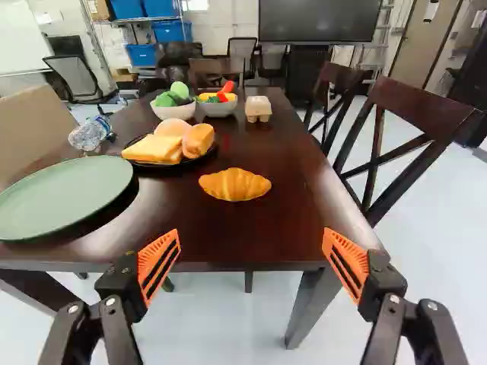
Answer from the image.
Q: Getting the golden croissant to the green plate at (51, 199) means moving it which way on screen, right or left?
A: left
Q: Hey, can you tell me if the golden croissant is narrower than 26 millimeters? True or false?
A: False
